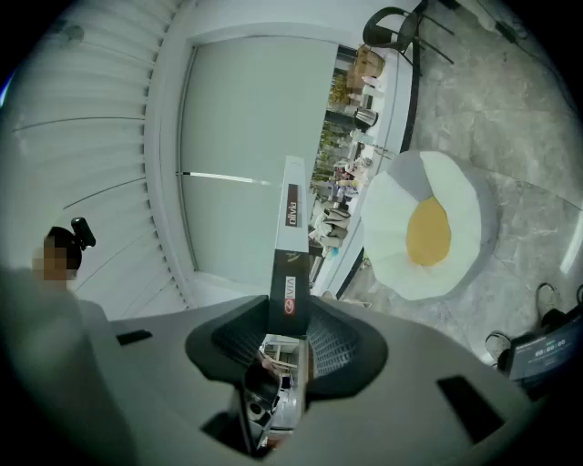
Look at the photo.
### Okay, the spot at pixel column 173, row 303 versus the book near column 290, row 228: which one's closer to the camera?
The book near column 290, row 228 is in front.

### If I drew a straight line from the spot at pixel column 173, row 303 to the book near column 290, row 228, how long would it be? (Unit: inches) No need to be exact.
Best guess: 130 inches.

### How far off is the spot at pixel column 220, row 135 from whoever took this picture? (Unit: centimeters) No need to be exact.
Estimated at 125 centimeters.

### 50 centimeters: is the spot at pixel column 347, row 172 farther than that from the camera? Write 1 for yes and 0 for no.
1

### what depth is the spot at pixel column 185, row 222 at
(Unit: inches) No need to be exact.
70 inches from the camera.

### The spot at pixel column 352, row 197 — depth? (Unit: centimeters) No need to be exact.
141 centimeters, roughly.

